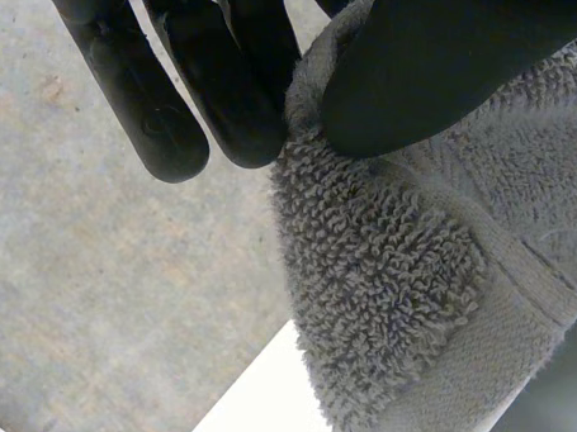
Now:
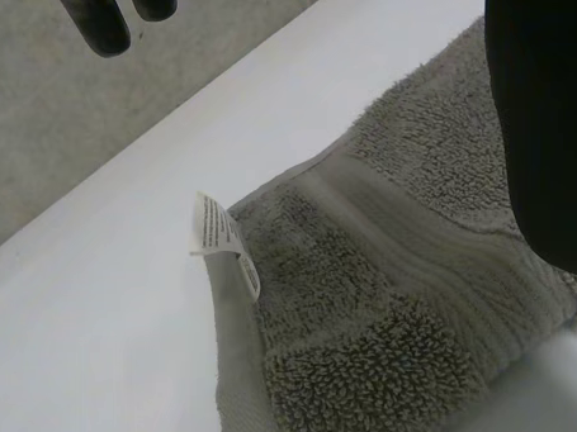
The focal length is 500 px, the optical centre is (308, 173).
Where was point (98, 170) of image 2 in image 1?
[237, 381]
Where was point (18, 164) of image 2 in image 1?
[161, 388]
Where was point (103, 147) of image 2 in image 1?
[238, 356]
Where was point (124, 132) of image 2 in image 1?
[257, 336]
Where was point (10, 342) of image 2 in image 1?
out of view
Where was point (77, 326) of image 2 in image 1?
out of view
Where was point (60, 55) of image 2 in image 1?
[191, 273]
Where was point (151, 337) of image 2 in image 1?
out of view
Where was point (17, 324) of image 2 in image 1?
out of view
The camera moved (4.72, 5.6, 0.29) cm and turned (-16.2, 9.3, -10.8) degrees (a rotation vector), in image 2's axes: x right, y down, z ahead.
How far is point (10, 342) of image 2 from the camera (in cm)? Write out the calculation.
In image 1: out of view, so can't triangulate
Depth by eye ≈ 42.5 cm
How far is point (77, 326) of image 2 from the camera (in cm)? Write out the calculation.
In image 1: out of view, so can't triangulate
Depth by eye ≈ 39.1 cm
